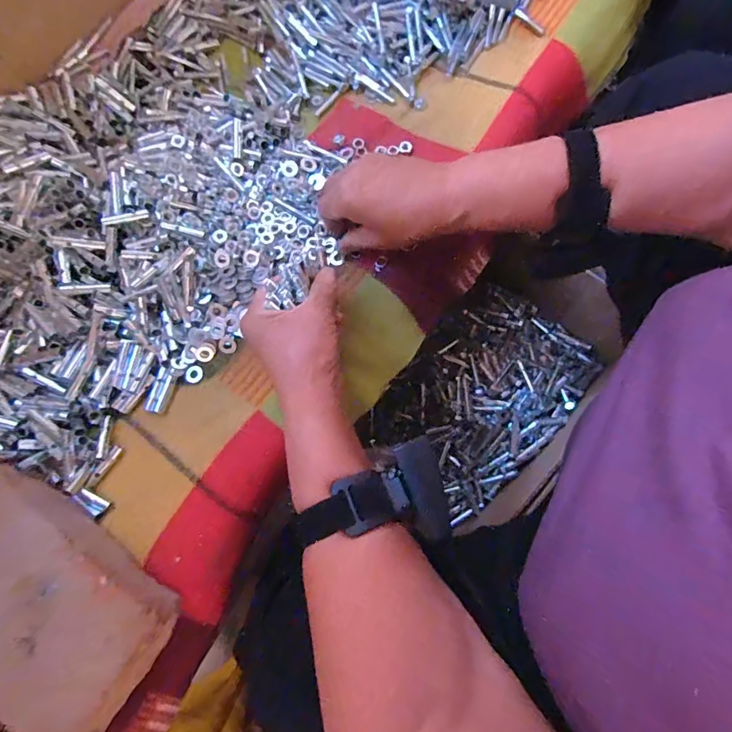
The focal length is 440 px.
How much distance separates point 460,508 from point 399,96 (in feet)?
1.690

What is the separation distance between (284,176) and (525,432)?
0.423 metres

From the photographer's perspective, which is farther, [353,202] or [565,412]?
[565,412]

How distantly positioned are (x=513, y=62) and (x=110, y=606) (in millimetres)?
629

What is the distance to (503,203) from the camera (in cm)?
32.8

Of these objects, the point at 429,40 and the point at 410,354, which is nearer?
the point at 410,354

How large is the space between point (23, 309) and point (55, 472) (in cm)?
16.3

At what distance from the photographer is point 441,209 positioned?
344 millimetres

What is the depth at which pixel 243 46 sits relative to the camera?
533 mm

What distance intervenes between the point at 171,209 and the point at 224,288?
106 millimetres

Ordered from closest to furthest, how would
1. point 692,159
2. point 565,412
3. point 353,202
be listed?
point 692,159 → point 353,202 → point 565,412

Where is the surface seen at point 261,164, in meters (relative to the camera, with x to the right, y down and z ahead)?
(-0.111, -0.215, 0.466)

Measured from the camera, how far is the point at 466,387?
0.573m

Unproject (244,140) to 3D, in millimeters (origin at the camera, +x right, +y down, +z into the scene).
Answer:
(-128, -238, 462)

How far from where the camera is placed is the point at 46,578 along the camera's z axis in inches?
13.53

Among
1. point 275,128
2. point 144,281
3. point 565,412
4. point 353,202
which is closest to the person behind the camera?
point 353,202

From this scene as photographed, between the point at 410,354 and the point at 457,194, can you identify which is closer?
the point at 457,194

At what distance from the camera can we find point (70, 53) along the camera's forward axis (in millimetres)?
495

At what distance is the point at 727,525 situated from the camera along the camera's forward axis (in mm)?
196

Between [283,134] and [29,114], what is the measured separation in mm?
268

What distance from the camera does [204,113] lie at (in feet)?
1.545

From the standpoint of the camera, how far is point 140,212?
1.462ft

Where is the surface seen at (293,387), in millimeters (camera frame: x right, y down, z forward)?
(-52, 15, 317)
